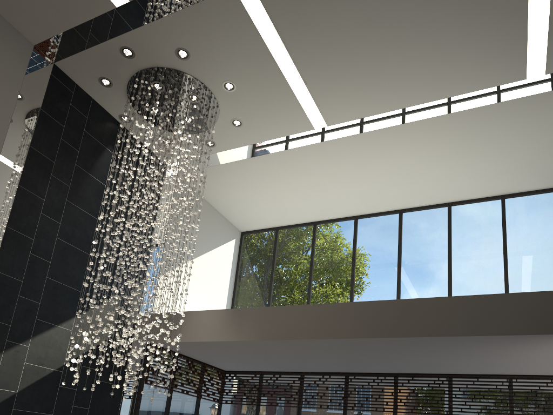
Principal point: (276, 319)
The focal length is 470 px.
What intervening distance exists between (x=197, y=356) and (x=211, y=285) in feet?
5.51

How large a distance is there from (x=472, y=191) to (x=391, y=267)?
6.06ft

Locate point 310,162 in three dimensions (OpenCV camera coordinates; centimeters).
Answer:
(57, -258, 769)

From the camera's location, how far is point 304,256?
9.45 m

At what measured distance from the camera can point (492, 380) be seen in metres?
7.24

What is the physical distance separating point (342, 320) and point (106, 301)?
2.93 metres

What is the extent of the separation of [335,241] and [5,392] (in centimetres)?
625

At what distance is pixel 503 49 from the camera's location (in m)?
5.30

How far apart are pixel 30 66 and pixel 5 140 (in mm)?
1114

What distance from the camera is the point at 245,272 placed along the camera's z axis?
10004 millimetres

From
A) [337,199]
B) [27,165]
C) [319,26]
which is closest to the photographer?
[319,26]

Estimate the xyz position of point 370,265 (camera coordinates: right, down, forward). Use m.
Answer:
(1.77, -1.01, 8.74)

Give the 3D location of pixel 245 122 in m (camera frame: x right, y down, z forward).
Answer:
(-0.46, -2.92, 6.90)

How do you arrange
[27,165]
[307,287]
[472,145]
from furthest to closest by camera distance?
[307,287] → [472,145] → [27,165]

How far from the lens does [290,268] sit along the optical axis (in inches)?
375

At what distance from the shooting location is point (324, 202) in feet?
28.9

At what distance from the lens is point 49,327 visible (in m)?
5.96

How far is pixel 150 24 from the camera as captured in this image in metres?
5.45

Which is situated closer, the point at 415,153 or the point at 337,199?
the point at 415,153

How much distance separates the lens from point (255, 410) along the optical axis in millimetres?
8877

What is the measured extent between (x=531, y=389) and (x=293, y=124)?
526cm

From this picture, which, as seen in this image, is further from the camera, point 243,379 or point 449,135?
point 243,379
